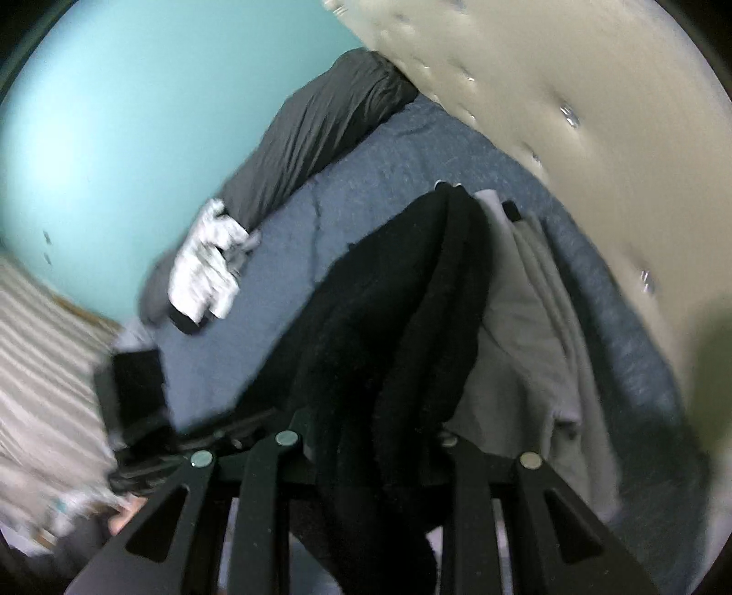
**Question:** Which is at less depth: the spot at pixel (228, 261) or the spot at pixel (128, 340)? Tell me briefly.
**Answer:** The spot at pixel (228, 261) is closer.

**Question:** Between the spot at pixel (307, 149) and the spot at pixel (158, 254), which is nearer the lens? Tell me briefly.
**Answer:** Should be the spot at pixel (307, 149).

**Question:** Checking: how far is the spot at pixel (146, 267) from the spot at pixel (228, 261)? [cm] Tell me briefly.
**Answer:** Approximately 113.3cm.

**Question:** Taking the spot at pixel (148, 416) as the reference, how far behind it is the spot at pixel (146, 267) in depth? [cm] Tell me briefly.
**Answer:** The gap is 125.5cm.

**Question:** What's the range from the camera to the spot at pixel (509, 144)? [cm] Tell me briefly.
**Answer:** That's 26.6cm.

